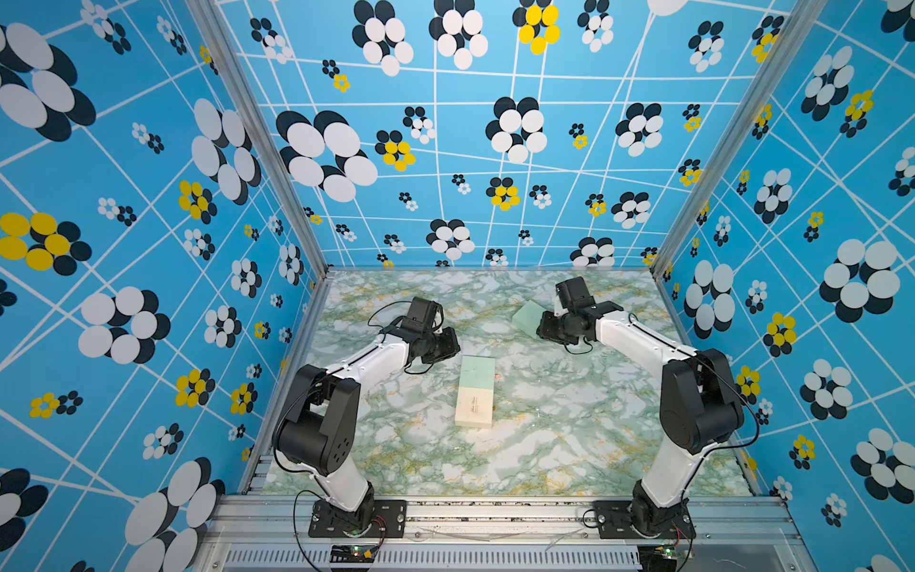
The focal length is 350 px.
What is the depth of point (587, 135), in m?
0.914
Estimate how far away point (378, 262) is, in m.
1.240
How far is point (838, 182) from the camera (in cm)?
65.7
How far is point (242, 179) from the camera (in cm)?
84.4
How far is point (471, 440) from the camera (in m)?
0.865
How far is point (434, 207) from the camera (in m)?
1.083
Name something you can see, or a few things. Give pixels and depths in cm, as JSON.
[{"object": "cream drawer jewelry box", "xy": [474, 408], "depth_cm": 88.1}, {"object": "aluminium front rail frame", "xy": [259, 533], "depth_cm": 74.2}]
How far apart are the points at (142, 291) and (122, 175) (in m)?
0.188
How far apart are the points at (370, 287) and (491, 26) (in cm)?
78.6
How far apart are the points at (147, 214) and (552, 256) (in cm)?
105.6
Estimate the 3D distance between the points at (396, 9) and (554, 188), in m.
0.575
